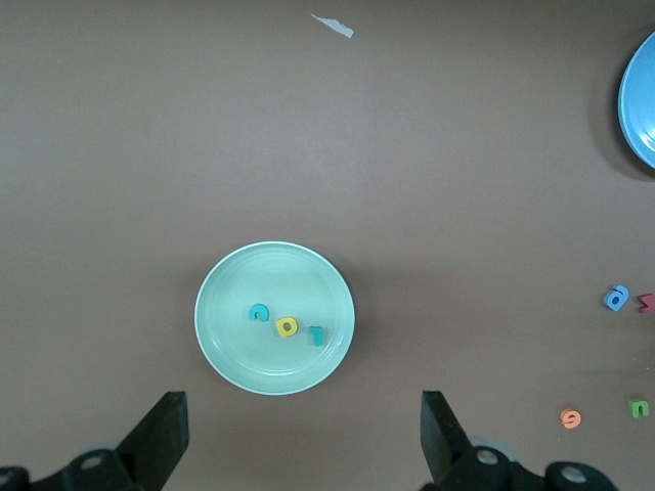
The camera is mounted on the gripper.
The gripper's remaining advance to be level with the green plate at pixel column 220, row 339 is 34 centimeters.
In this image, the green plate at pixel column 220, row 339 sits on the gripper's left.
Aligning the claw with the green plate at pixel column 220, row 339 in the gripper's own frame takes 13 centimeters left and 8 centimeters down.
